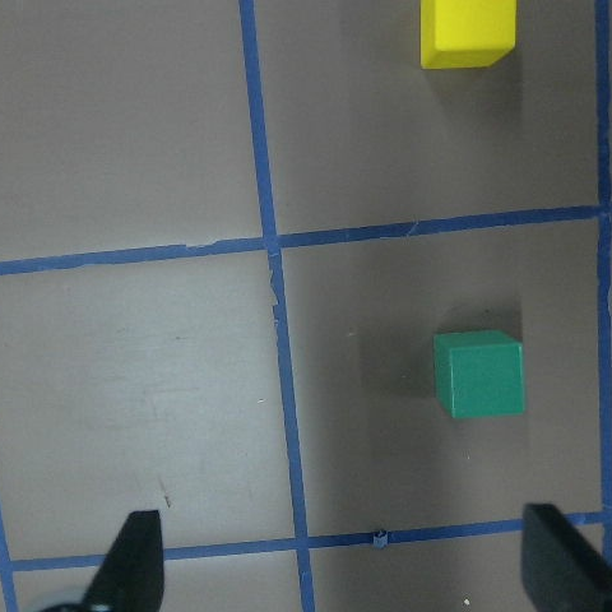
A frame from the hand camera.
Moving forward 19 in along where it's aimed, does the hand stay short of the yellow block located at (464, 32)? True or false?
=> false
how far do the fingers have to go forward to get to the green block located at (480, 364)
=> 9.3 in
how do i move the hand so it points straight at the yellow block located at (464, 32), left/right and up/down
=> right 3.6 in and up 8.0 in
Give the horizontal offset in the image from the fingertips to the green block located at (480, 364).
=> right 4.4 in
